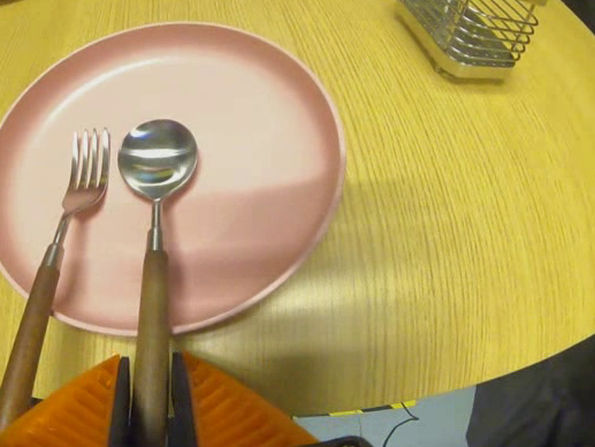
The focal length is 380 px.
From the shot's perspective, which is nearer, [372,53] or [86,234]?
[86,234]

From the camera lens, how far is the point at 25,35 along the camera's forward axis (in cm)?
22.5

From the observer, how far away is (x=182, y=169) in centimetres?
18.0

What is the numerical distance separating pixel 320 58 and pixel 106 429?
248 millimetres

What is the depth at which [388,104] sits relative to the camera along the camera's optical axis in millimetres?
219

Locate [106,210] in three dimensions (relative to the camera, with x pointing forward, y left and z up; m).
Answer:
(0.178, 0.099, 0.008)

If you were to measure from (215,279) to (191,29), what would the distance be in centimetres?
17.0

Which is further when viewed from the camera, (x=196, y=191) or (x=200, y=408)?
(x=196, y=191)

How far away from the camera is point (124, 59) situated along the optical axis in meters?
0.203

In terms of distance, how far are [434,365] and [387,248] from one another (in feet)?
0.247

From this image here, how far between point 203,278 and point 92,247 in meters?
0.062

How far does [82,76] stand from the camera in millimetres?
196

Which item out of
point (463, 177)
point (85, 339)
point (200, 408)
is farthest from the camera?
point (463, 177)

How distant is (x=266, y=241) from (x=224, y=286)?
0.031 meters

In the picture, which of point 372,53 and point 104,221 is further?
point 372,53

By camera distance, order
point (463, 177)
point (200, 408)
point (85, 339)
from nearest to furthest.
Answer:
point (200, 408) < point (85, 339) < point (463, 177)

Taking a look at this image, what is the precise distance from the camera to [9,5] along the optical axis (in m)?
0.241

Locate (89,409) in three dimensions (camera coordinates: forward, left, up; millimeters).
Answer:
(88, 56, -67)

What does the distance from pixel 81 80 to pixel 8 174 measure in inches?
3.40

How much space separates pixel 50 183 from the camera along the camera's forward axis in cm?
17.8

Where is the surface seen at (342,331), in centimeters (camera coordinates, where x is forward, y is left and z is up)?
(17.7, -2.5, -5.8)

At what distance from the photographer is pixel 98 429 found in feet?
0.265

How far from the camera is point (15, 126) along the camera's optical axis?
0.172m
